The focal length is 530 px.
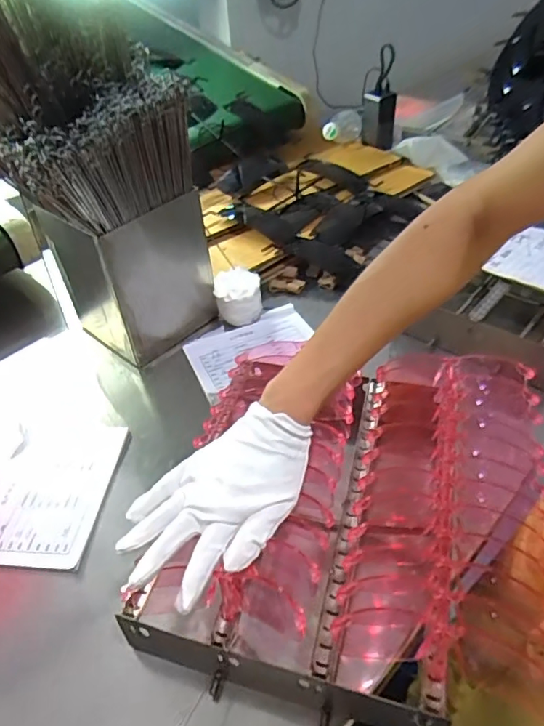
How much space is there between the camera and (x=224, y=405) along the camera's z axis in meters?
0.539

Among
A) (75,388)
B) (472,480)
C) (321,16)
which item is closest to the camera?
(472,480)

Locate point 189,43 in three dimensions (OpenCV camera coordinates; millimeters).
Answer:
(-198, -768, 1247)

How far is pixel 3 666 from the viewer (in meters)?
0.461

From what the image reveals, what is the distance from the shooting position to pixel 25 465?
0.603 metres

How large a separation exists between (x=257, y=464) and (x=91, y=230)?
337 millimetres

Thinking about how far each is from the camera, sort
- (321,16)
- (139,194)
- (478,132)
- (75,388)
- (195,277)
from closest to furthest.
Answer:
(139,194), (75,388), (195,277), (478,132), (321,16)

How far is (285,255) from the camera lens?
85.4cm

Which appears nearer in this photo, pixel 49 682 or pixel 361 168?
pixel 49 682

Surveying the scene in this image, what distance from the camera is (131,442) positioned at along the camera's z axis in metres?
0.623

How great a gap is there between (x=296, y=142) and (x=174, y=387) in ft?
2.398

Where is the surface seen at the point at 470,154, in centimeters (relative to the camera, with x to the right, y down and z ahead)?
(40.0, -42.3, 107.9)

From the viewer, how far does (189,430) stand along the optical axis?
645 millimetres

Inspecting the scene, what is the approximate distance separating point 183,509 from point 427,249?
27.6 centimetres

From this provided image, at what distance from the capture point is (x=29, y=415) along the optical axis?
656 millimetres

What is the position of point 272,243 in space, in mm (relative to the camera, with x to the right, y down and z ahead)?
(0, -196, 866)

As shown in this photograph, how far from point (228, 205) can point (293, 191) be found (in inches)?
4.88

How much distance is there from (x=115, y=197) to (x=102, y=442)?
0.281m

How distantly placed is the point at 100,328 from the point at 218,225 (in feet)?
0.926

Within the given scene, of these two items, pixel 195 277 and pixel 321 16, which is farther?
pixel 321 16

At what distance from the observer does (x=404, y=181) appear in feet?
3.466

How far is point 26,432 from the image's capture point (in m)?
0.636
